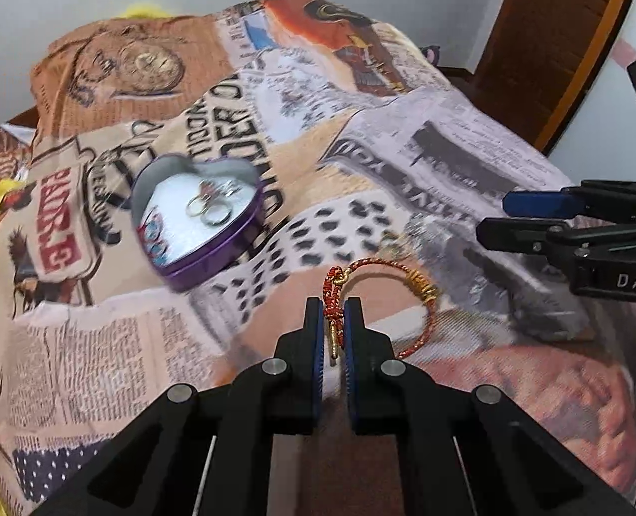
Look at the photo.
Operator: what depth is the purple heart-shaped tin at (200, 218) at
1. 29 cm
2. 20 cm
3. 42 cm
Robot: 2
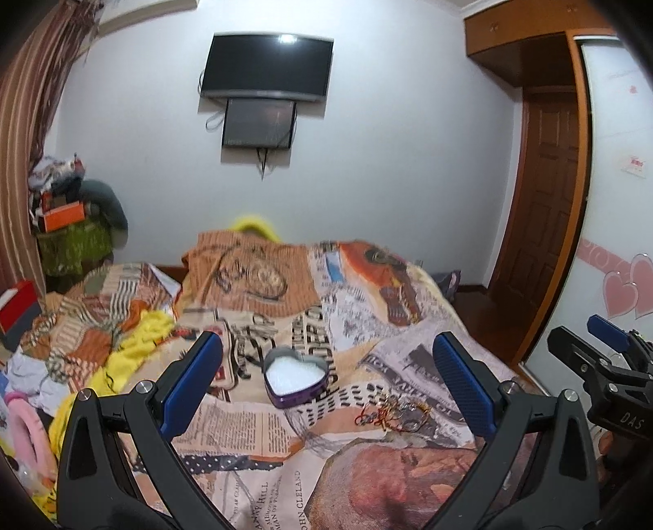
Operator: what depth is the yellow cloth at (141, 341) at
1. 22 cm
2. 40 cm
Robot: 2
